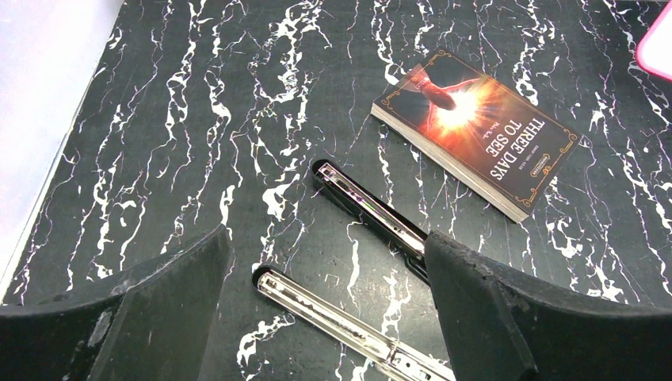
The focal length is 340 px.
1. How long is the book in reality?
0.207 m
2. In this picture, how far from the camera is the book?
0.401 m
